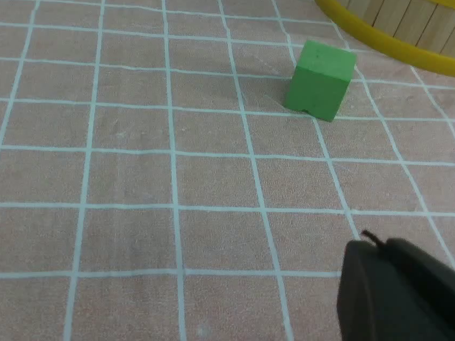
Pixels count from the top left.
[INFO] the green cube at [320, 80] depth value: 30.1cm
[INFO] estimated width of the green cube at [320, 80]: 3.4cm
